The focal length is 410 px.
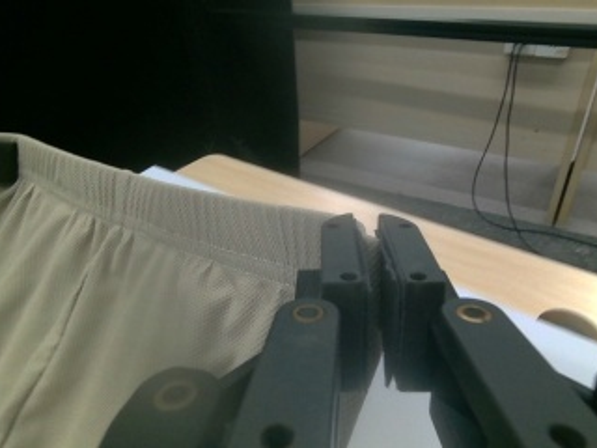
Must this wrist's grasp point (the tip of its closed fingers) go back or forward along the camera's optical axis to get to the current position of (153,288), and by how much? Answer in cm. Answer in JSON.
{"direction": "forward", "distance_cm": 6.9}

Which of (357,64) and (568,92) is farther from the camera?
(357,64)

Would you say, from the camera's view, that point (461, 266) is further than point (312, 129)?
No

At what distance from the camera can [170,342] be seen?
0.558 ft

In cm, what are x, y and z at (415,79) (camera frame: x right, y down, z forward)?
(42.0, -51.9, 142.3)

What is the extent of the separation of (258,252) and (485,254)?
1.049ft

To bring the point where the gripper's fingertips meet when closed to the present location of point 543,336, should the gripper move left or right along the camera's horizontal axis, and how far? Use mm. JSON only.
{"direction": "right", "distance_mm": 171}

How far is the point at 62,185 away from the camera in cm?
22.0

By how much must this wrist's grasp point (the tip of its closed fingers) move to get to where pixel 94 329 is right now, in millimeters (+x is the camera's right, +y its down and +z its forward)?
(-105, 39, 70)

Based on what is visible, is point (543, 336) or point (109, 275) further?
point (543, 336)

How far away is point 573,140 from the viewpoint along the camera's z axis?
1.201 metres

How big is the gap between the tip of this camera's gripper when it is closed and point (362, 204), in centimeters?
40.3

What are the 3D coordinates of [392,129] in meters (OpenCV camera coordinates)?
(0.377, -0.374, 1.586)

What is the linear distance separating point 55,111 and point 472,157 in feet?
4.935

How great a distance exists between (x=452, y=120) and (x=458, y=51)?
0.235 m

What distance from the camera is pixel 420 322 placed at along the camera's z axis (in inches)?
3.06

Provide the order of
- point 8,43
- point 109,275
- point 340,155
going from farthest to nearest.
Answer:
point 340,155
point 8,43
point 109,275

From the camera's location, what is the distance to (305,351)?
63mm

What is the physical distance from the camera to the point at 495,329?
65 mm

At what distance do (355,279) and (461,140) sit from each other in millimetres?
1508

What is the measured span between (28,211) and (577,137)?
1423mm

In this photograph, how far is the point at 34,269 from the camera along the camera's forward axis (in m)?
0.203

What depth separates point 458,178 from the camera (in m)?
1.613

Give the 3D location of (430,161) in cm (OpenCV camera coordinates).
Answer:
(58.4, -27.7, 175.4)

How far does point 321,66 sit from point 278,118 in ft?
1.404

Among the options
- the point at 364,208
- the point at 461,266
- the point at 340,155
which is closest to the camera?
the point at 461,266

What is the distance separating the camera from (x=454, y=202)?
1.514 m
